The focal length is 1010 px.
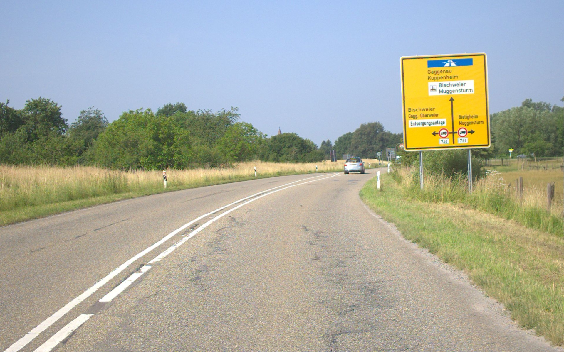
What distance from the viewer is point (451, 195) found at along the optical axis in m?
34.5

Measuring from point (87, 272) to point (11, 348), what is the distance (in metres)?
5.14

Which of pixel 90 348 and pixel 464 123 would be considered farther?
pixel 464 123

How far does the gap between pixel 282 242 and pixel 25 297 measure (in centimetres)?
699

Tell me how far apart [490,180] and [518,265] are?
1049 inches

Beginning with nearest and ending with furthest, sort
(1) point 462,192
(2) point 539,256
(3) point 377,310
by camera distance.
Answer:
(3) point 377,310
(2) point 539,256
(1) point 462,192

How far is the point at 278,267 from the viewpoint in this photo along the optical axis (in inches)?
533

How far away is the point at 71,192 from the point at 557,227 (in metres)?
17.8

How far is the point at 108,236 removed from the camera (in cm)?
1893

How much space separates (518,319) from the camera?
354 inches

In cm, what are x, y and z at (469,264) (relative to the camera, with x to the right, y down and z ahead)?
(243, 118, 1289)

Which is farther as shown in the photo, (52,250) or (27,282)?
(52,250)

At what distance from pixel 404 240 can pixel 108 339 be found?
32.5ft

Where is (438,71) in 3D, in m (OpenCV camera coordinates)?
(5.73, -3.62, 36.41)

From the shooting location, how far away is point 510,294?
1002cm

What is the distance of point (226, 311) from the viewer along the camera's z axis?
986 centimetres

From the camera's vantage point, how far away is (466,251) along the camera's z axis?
1389 cm

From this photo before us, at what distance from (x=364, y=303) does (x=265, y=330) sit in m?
1.86

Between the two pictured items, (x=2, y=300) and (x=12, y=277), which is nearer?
(x=2, y=300)

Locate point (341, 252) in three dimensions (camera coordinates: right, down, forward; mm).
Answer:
(969, 1248, 15803)

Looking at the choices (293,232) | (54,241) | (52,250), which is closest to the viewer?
(52,250)

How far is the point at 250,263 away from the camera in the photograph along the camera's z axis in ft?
46.4

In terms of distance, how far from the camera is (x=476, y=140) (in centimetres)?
3634
